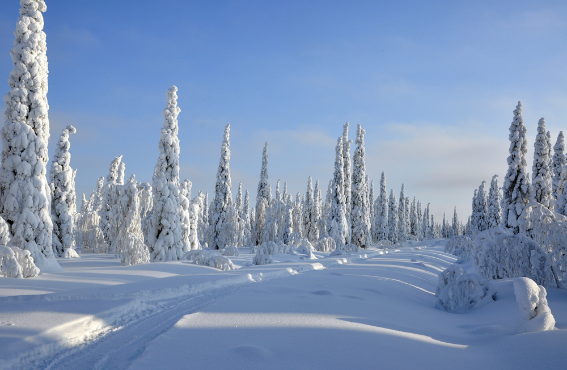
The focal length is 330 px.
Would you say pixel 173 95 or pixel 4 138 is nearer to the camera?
pixel 4 138

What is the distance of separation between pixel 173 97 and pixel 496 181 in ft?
148

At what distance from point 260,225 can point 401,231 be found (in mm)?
30213

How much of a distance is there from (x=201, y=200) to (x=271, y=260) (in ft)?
38.4

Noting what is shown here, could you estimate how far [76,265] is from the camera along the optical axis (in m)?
13.4

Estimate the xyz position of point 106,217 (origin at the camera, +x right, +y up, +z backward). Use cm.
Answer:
(-1300, -240, -2433)

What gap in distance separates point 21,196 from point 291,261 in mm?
11632

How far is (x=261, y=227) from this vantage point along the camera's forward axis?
40.1 m

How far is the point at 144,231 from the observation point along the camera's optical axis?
16.2 meters

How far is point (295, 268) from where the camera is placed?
13898 mm

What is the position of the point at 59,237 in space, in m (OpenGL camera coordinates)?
(-13.08, -3.07, -19.33)

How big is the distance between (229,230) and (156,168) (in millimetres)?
14644

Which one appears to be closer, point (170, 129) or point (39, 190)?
point (39, 190)

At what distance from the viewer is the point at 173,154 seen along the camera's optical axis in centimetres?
1694

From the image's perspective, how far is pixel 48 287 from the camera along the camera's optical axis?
7.74 meters

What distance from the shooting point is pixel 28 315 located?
487cm

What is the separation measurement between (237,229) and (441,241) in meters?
44.5

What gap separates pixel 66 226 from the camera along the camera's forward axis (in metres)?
19.4

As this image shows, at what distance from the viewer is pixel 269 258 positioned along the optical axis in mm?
16266

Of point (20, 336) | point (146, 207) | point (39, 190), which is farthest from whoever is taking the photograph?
point (146, 207)

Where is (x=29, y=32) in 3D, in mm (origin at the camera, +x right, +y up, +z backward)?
(-9420, 5639, -12242)

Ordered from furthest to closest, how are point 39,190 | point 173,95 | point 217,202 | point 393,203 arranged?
point 393,203
point 217,202
point 173,95
point 39,190
